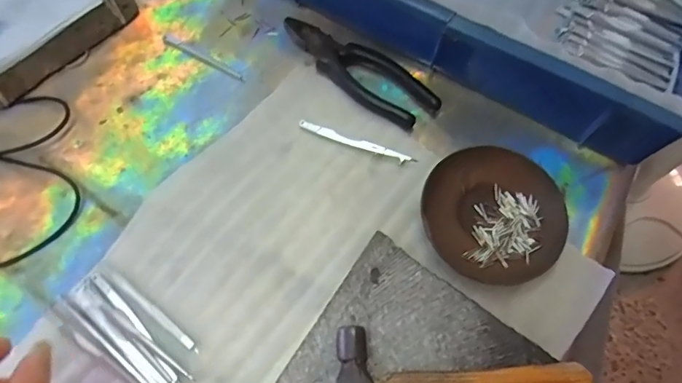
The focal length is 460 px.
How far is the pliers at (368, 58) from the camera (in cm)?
43.1
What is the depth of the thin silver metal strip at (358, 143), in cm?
40.6
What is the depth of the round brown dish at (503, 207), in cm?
38.4
